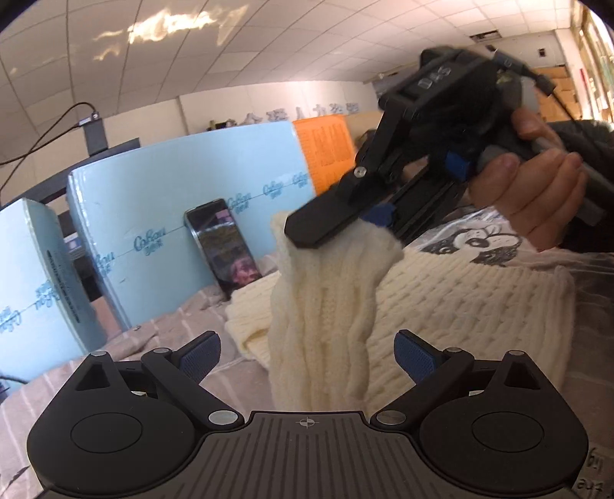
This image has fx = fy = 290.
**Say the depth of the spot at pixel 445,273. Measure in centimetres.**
27.7 cm.

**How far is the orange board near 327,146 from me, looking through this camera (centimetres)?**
69.5 cm.

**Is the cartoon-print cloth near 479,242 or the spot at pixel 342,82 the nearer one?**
The cartoon-print cloth near 479,242.

